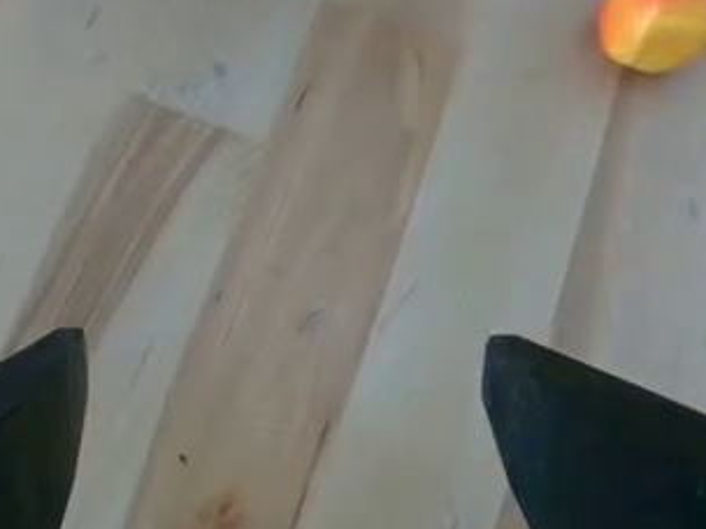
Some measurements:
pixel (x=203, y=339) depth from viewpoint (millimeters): 191
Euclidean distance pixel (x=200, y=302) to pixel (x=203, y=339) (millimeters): 10
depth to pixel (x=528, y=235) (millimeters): 212
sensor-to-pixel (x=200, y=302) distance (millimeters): 192
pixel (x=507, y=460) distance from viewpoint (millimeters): 107
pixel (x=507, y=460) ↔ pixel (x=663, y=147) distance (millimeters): 145
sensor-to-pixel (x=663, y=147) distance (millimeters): 223
